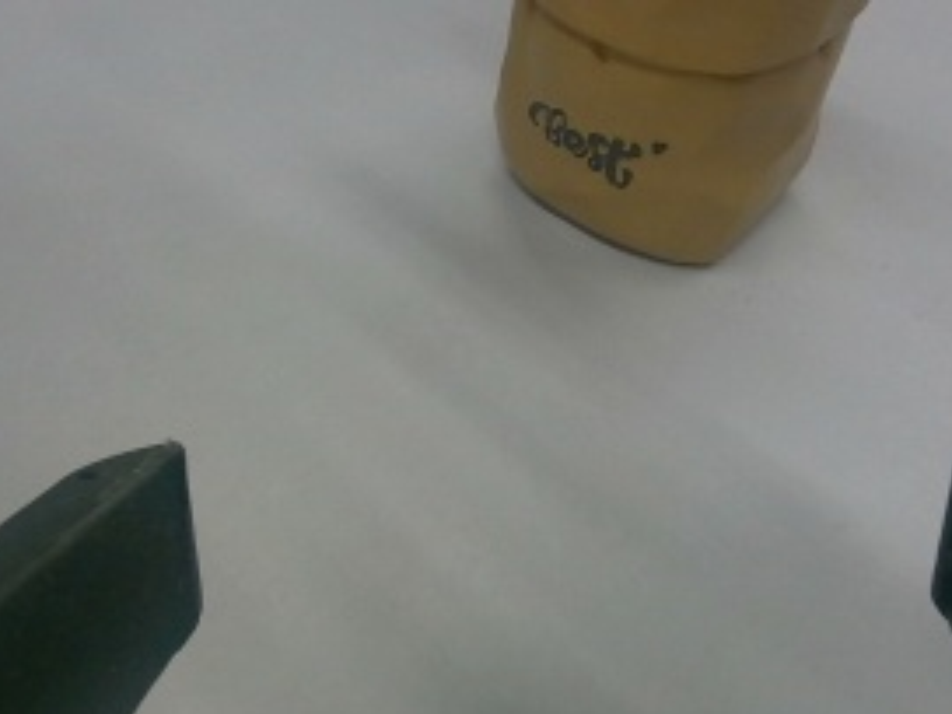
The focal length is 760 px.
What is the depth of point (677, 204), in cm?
18.2
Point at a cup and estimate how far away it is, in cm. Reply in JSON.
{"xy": [663, 120], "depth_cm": 16.4}
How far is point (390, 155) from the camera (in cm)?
23.2
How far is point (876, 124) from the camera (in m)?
0.228
